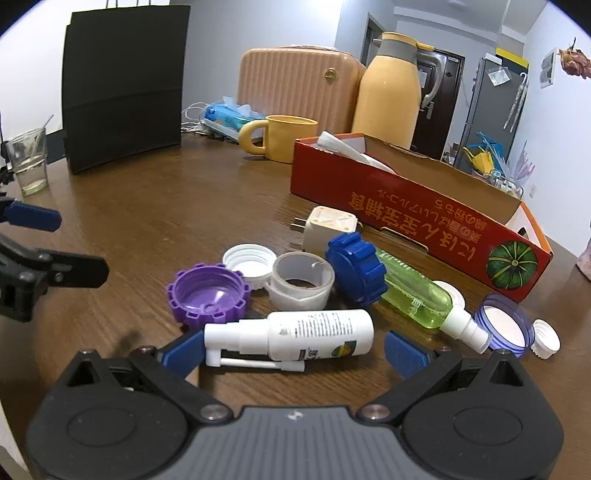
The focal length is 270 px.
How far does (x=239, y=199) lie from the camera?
0.32m

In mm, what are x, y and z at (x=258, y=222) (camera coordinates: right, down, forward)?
(-40, -46, 283)

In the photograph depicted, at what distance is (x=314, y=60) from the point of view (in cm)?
47.1

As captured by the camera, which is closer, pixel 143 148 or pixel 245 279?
pixel 245 279

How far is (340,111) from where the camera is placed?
51.6 cm

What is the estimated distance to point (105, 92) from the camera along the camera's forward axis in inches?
12.77

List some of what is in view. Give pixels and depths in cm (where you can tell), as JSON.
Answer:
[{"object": "blue-rimmed lid", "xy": [504, 323], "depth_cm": 20.0}, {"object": "white ring", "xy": [301, 281]}, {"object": "white spray bottle", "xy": [307, 338], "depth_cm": 13.0}, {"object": "small white cap", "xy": [547, 340]}, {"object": "plug adapter", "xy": [329, 229], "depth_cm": 22.8}, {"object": "purple cap", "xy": [209, 295], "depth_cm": 17.8}]

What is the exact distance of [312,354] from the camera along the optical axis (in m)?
0.13

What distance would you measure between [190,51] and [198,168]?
4.03m

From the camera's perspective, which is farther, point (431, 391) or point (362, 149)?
point (362, 149)

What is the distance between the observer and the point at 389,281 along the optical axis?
0.20 m

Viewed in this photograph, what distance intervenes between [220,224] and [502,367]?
262mm

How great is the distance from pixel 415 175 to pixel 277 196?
0.886 ft

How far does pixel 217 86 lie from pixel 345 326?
3.82 metres

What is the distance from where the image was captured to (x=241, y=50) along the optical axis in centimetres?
250.6

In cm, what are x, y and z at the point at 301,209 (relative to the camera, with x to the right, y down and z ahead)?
(0.6, -6.7, 32.0)

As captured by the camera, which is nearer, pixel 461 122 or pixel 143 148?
pixel 143 148

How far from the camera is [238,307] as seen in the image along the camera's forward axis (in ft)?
0.53
